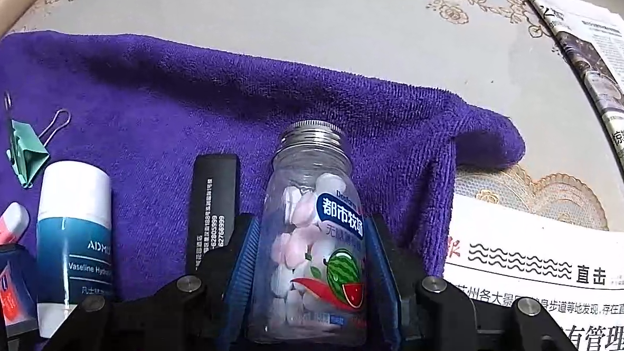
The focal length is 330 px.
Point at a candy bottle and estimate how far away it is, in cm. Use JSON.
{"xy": [309, 267], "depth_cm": 8.7}
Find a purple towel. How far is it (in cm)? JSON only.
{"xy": [148, 105], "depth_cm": 16.6}
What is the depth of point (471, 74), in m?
0.187
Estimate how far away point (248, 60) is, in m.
0.141
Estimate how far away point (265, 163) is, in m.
0.147
